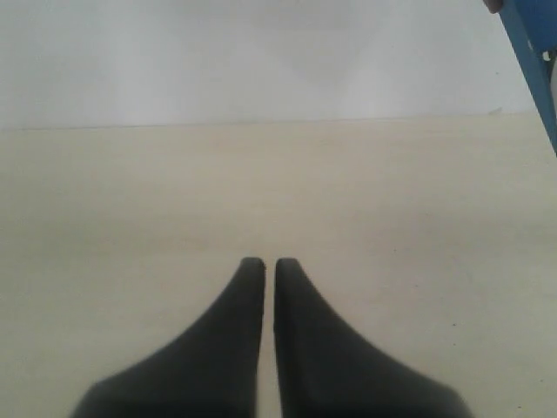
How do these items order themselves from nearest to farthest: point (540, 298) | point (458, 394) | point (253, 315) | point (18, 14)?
point (253, 315), point (458, 394), point (540, 298), point (18, 14)

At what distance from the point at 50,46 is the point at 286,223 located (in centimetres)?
43.2

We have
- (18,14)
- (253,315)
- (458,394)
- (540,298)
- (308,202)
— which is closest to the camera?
(253,315)

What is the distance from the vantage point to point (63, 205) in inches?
19.55

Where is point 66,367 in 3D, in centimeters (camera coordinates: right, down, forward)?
(-15.2, 12.8, 31.4)

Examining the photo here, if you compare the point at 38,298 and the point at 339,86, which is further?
the point at 339,86

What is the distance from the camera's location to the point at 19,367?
1.032 ft

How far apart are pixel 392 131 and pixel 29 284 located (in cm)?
49.4

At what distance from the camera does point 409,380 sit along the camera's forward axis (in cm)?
6.1

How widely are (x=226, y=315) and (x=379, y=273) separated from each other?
0.320 m

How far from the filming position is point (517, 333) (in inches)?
12.78

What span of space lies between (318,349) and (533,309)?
34.3 centimetres

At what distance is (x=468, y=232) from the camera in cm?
42.9

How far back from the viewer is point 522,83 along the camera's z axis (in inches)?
25.56

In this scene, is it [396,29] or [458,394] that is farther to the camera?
[396,29]

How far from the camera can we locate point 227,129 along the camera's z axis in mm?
665

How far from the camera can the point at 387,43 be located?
61.4 cm

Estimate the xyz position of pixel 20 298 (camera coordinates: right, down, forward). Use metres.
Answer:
(-0.221, 0.094, 0.374)

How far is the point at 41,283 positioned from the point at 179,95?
351 millimetres

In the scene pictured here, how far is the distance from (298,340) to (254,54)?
1.924 ft

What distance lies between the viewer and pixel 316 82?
2.109ft

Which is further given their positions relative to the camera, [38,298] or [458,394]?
[38,298]

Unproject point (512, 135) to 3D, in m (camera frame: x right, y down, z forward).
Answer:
(0.332, -0.076, 0.610)
